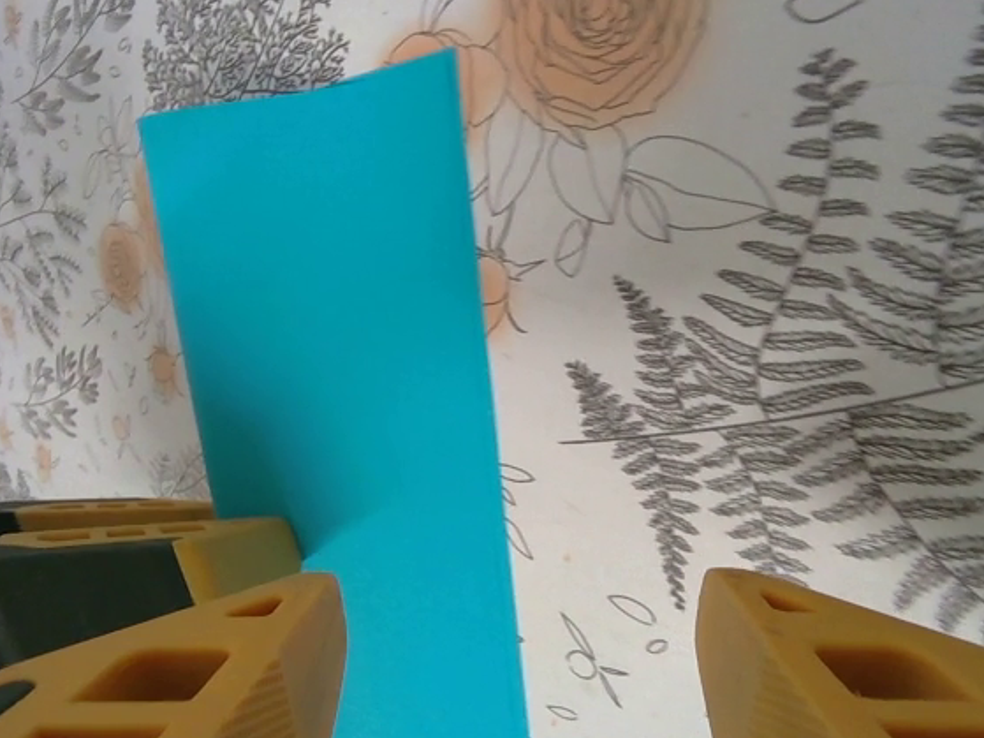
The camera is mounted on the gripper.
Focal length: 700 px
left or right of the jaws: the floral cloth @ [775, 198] right
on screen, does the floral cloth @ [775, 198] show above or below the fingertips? above
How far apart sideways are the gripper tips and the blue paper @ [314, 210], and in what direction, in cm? left: 4.8 cm
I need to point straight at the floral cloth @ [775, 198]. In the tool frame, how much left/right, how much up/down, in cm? right: 3.8 cm / up: 4.7 cm
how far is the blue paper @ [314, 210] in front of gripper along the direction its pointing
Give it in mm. approx. 93 mm
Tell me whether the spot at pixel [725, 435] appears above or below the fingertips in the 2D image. above
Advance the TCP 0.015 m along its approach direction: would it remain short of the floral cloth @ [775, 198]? yep
